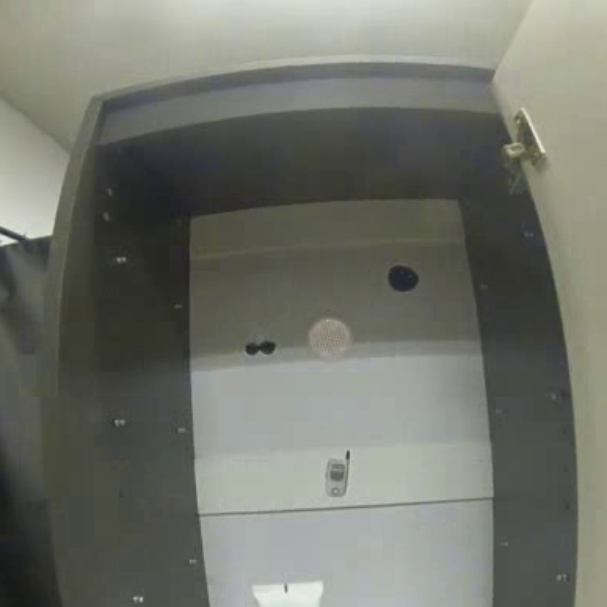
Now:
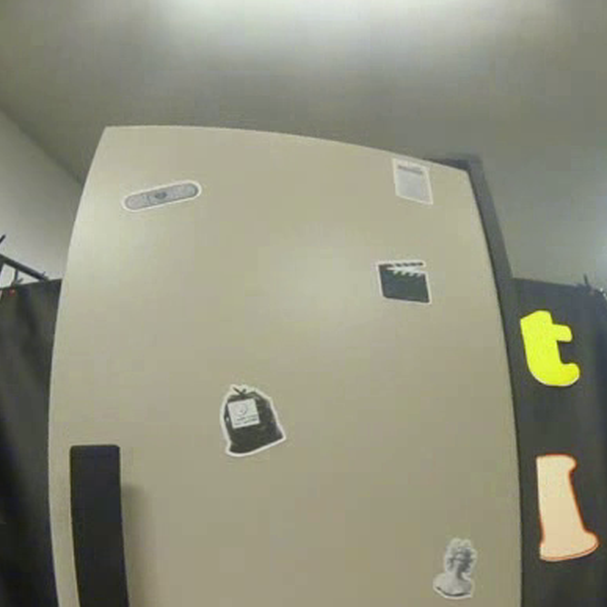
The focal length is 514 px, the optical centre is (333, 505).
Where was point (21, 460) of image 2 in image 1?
[1, 431]
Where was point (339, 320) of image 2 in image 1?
moved
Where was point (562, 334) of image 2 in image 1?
hidden
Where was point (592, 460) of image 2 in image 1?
hidden
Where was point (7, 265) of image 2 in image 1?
out of view
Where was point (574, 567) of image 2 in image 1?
hidden
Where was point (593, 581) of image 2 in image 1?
out of view
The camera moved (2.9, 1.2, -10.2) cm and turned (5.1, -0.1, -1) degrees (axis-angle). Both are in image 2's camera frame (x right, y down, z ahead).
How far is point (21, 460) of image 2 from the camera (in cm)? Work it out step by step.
Match in image 1: (1, 431)
Lens distortion: too large to triangulate
Estimated depth ≈ 97.0 cm
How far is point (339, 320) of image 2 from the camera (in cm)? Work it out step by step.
Match in image 1: it moved, so can't triangulate
Estimated depth ≈ 32.1 cm
